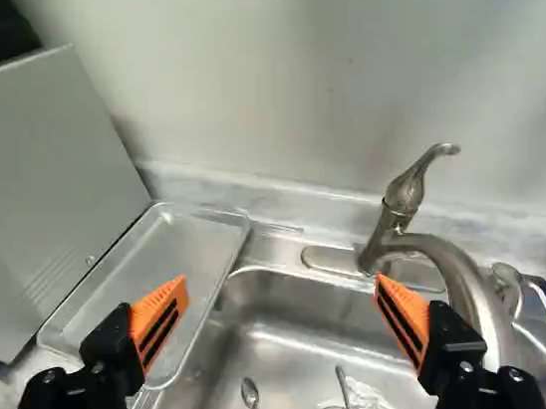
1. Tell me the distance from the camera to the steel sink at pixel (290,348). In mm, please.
roughly 498 millimetres
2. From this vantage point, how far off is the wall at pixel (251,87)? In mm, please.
roughly 385 millimetres
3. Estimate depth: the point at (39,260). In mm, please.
roughly 329 millimetres
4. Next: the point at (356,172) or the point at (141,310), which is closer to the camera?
the point at (141,310)
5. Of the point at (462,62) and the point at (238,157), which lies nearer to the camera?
the point at (462,62)
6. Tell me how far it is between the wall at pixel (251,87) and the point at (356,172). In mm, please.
roughly 225 millimetres
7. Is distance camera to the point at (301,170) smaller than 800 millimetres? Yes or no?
yes
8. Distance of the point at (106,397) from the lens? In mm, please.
roughly 86 millimetres
